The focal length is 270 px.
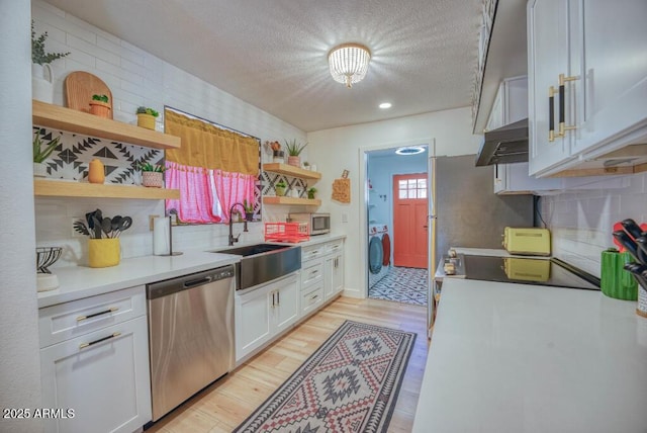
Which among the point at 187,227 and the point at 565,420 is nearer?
the point at 565,420

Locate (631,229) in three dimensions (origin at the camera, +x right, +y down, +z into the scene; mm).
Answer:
(914, 38, 806)

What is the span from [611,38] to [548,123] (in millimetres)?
358

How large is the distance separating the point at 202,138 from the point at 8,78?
1555mm

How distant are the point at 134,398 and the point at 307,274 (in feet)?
5.86

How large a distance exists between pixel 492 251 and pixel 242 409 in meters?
2.32

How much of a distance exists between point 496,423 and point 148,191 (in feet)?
6.71

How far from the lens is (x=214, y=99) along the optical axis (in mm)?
2623

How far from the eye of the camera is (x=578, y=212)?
1.60 m

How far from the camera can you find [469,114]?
3.17 m

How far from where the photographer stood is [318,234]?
3580mm

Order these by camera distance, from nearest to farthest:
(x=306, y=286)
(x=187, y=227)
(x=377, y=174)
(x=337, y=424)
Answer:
1. (x=337, y=424)
2. (x=187, y=227)
3. (x=306, y=286)
4. (x=377, y=174)

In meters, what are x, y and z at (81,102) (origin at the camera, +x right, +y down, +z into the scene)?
(-1.49, -0.70, 1.67)

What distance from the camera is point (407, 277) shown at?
4.88 m

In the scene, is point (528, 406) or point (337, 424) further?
point (337, 424)

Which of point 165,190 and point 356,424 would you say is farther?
point 165,190

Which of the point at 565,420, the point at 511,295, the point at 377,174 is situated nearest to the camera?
the point at 565,420

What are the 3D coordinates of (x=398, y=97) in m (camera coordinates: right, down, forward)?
(0.81, -1.27, 2.91)

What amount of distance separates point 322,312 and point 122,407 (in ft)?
7.26

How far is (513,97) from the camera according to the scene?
1721 mm

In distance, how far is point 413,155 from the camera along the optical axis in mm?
5379

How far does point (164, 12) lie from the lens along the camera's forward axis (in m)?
1.64

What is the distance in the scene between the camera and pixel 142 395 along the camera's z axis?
4.73 ft
